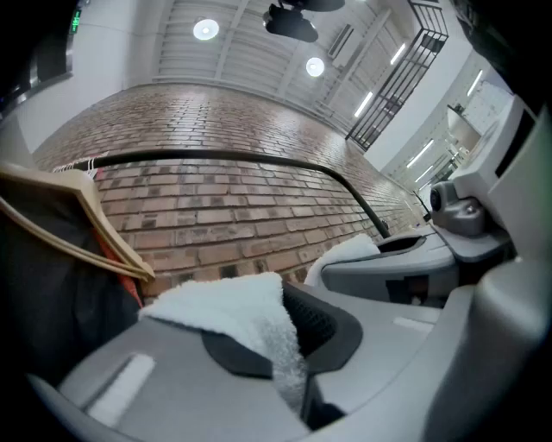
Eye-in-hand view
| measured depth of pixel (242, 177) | 54.4 centimeters |
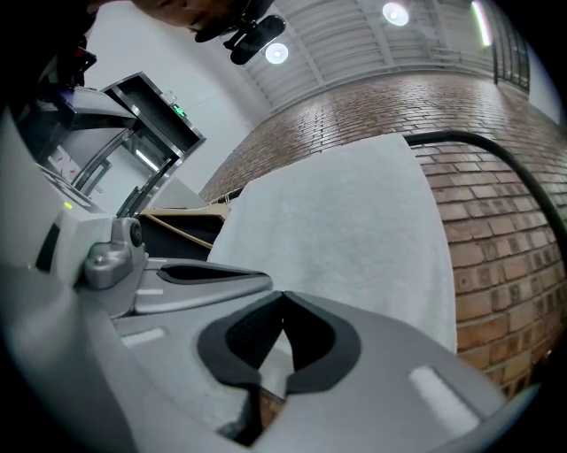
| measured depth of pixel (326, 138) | 76.7 centimeters |
